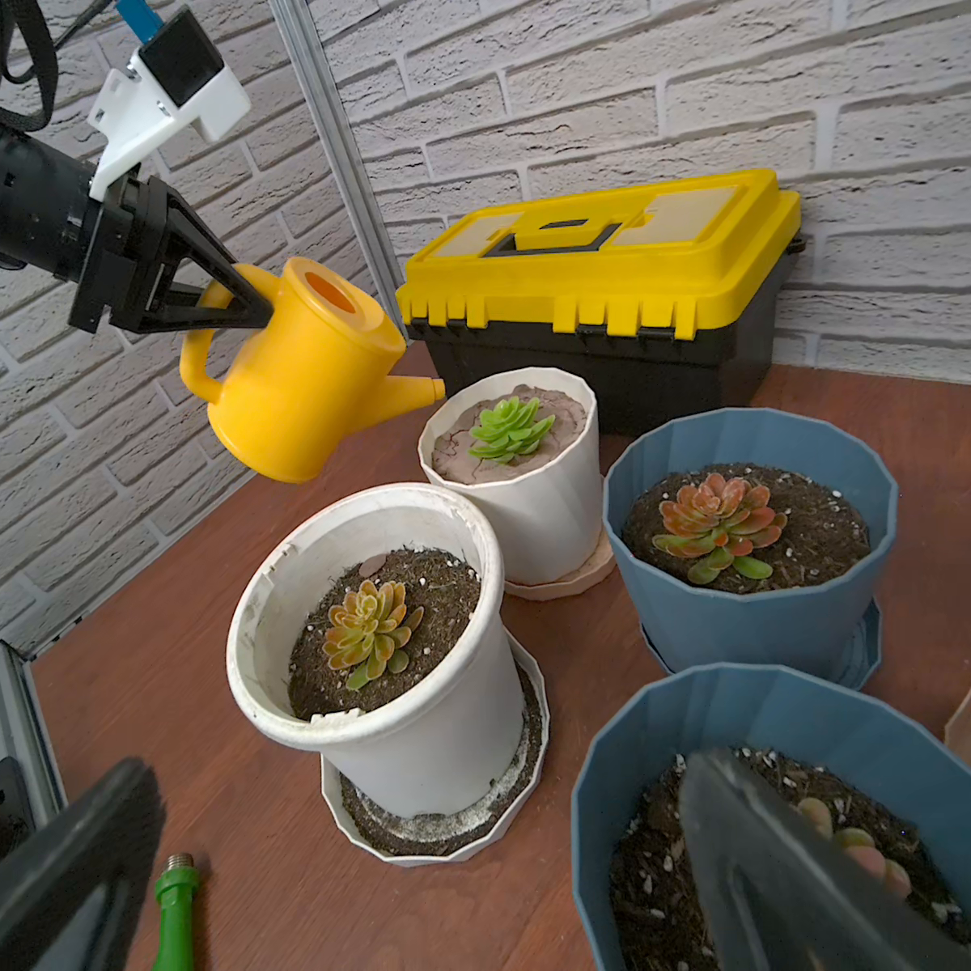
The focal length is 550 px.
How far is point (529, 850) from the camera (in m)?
0.32
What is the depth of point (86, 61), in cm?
61.7
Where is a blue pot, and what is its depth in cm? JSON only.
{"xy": [756, 705], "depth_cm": 23.3}
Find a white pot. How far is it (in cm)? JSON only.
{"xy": [422, 753], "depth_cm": 28.7}
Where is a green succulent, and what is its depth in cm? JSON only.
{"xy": [509, 433], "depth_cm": 40.5}
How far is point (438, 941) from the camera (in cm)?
30.5
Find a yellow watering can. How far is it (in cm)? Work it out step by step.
Location: (309, 386)
Edges: (208, 413), (380, 306)
Apparent span = sqrt((380 - 208)**2 + (413 - 306)**2) = 203 px
Real span ~ 14.0 cm
Depth = focal length * real span / apparent span = 550 * 14.0 / 203 = 37.9 cm
